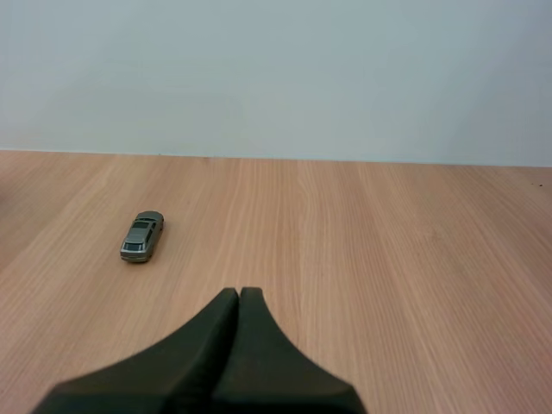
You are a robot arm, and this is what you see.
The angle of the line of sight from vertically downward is 55°.
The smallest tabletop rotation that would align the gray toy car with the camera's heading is 1°.
